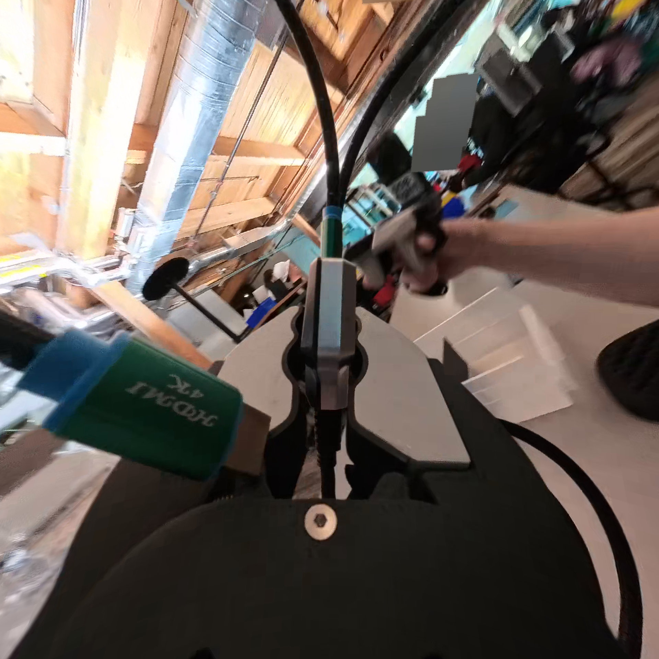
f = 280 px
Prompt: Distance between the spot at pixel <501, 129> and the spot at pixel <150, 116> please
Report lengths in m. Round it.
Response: I get 3.2 meters.

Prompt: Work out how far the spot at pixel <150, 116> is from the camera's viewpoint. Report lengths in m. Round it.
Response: About 2.8 meters.

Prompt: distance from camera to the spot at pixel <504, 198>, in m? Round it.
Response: The depth is 1.4 meters.

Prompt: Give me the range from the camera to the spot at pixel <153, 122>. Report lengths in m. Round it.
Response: Depth: 2.8 meters.

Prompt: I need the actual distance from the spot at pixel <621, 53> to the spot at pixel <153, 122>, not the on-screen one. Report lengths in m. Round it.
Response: Somewhere around 4.9 meters.

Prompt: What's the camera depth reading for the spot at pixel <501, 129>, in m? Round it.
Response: The depth is 1.6 meters.

